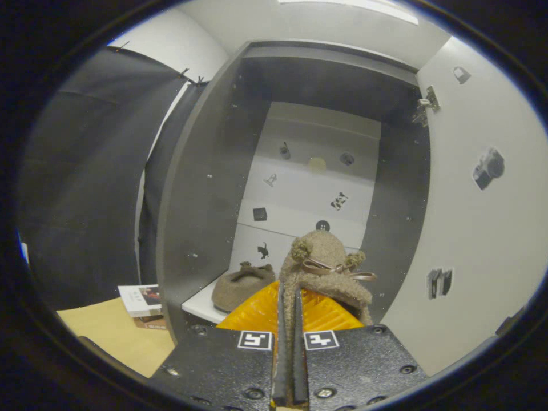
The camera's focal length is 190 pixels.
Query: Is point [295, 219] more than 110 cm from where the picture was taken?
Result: Nope
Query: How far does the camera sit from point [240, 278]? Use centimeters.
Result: 34.8 cm
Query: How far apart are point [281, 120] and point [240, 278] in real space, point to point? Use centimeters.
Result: 51.2 cm
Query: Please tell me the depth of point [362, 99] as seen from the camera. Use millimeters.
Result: 357 mm
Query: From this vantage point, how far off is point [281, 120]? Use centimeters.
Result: 52.8 cm
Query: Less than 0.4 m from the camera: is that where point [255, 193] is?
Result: Nope
